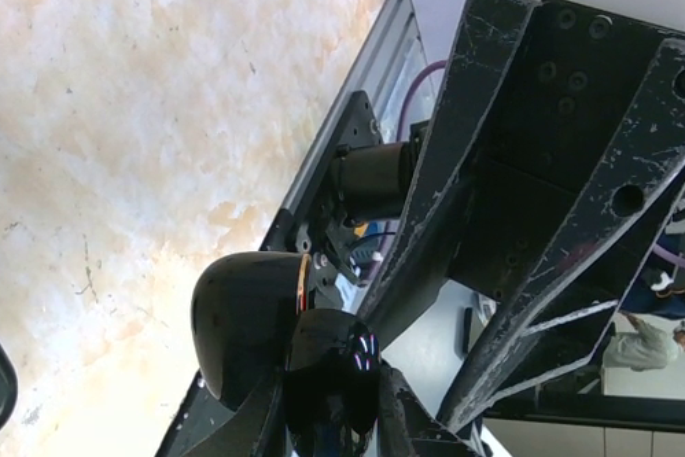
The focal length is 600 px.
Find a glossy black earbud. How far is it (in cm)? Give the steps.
Pixel: (335, 354)
Edges: (284, 388), (378, 391)
Size in the image = sqrt((378 - 284)^2 + (391 - 388)^2) = 94 px
Actual size: about 2.1 cm
Distance = focal length * actual size / size in the image = 600 * 2.1 / 94 = 13.4 cm
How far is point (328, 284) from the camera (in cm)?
48.0
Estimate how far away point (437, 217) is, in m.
0.181
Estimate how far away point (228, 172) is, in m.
0.374
